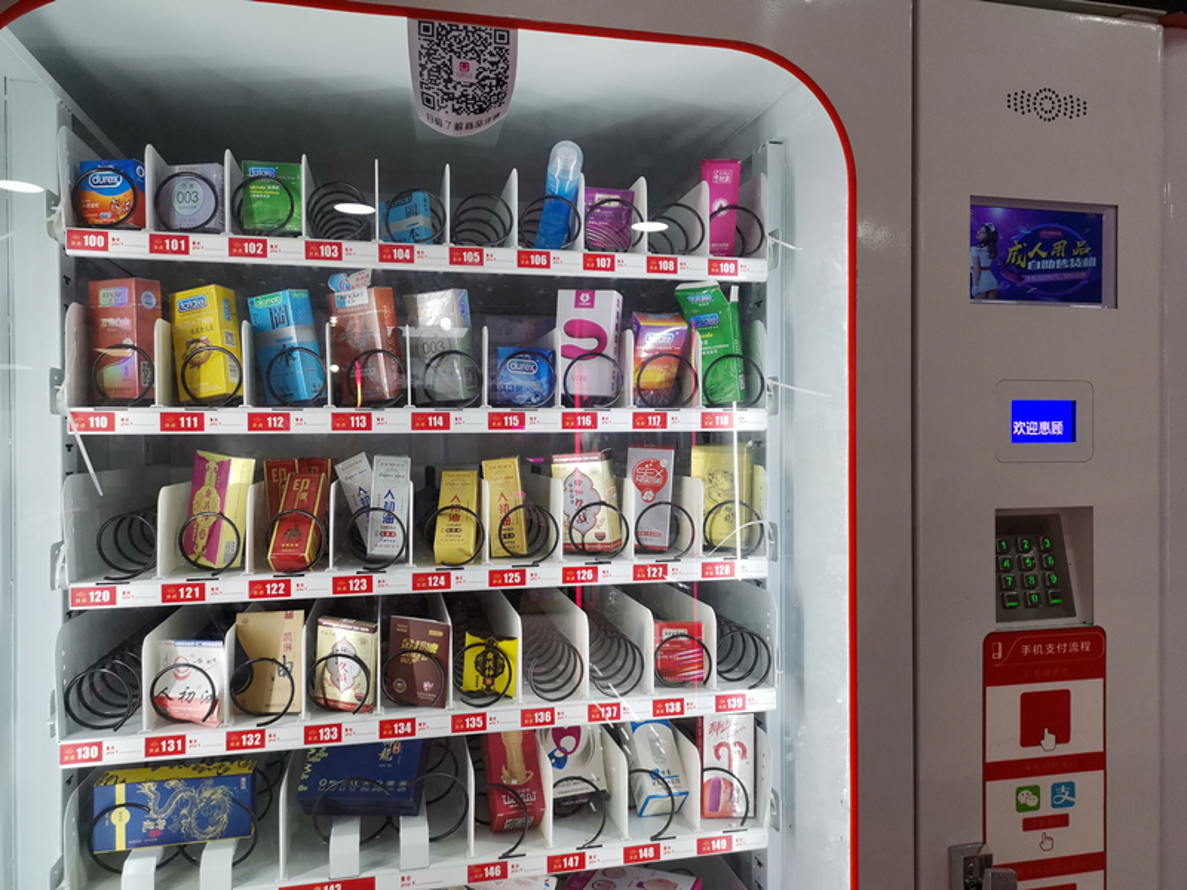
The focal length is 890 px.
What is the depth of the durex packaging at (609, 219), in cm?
104.3
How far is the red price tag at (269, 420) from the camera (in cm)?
90.8
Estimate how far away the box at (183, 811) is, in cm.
100.7
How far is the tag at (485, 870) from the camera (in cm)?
94.6
